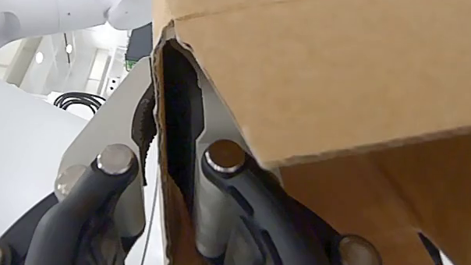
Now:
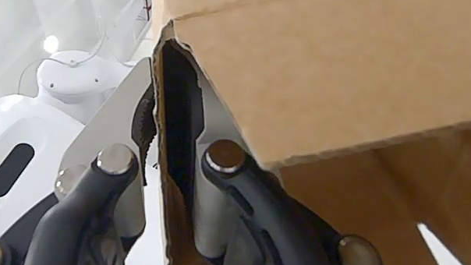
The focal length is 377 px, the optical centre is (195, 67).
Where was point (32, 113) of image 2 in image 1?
out of view
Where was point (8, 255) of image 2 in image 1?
on the gripper
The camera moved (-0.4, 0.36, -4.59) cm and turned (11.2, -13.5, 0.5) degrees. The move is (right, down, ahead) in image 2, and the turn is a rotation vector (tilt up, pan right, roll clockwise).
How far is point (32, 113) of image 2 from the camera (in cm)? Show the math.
Match in image 1: out of view, so can't triangulate
Depth: about 45.8 cm
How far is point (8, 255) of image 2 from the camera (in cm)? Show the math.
Match in image 1: it moves with the camera, so can't triangulate
Depth: about 7.1 cm
